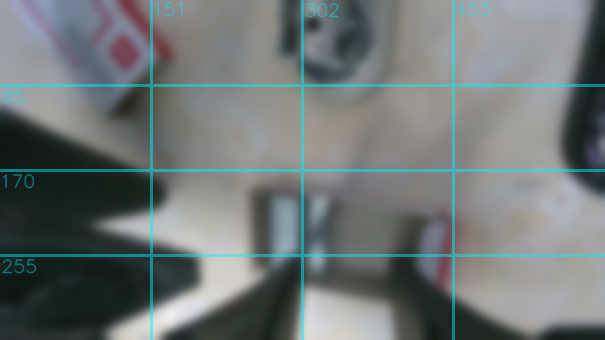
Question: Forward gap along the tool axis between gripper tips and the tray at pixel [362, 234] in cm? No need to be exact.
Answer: Roughly 1cm

